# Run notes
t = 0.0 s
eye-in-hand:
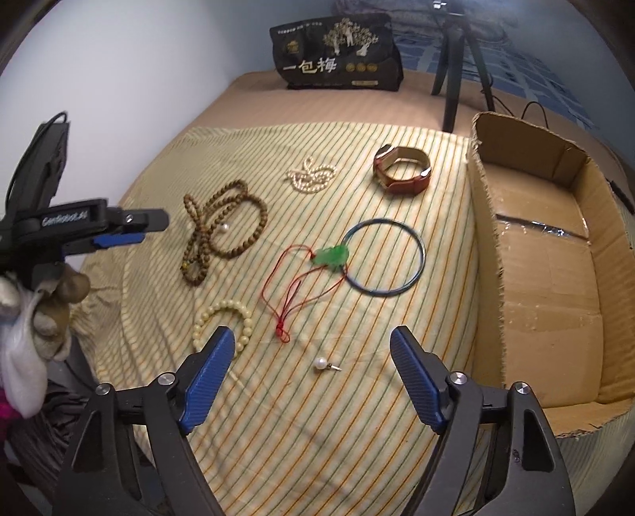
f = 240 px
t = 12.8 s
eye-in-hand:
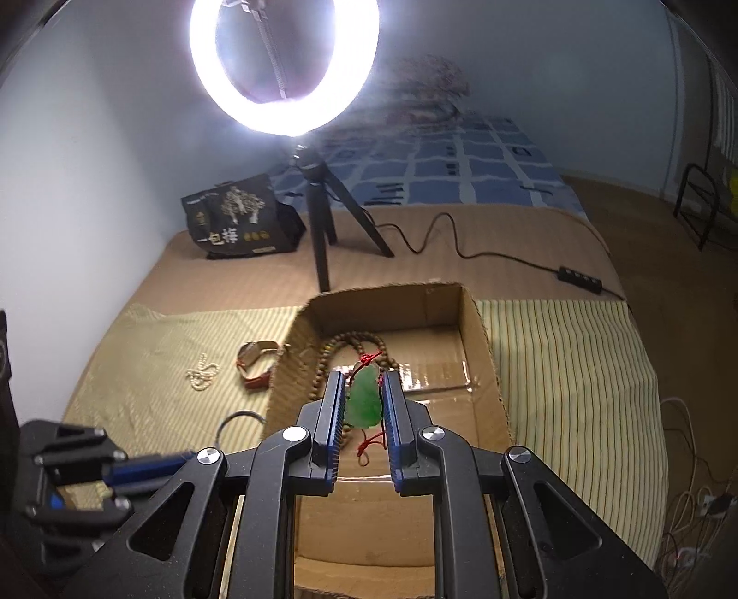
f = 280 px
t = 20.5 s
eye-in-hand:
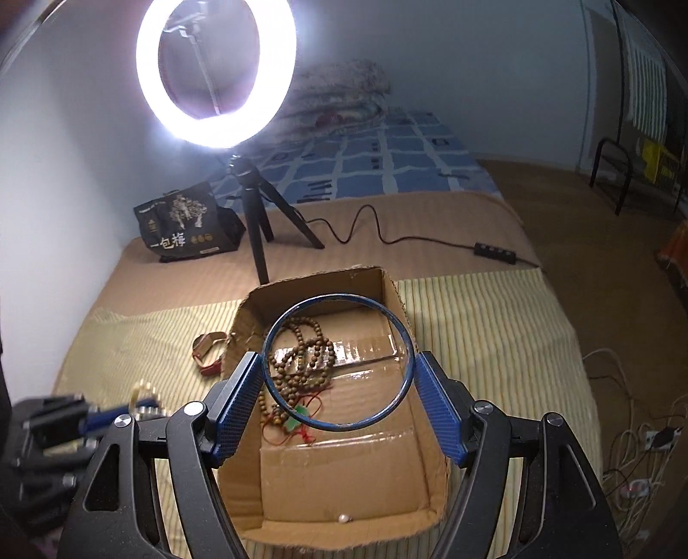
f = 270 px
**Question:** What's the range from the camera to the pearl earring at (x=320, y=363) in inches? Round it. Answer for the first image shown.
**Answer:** The camera is 6in from the pearl earring at (x=320, y=363).

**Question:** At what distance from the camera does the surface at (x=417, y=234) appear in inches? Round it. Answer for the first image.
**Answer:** It's 7in away.

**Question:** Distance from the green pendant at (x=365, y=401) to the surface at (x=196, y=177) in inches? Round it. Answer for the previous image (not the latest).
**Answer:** Roughly 34in in a straight line.

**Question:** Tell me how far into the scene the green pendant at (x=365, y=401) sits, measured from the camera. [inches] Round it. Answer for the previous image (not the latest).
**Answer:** About 5in.

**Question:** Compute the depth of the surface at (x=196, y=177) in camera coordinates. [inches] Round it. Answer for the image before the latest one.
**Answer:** 27in or so.

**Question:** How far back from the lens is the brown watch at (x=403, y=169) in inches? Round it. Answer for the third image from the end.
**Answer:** Its depth is about 9in.

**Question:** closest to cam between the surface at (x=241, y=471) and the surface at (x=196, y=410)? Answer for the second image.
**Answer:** I'd say the surface at (x=241, y=471).

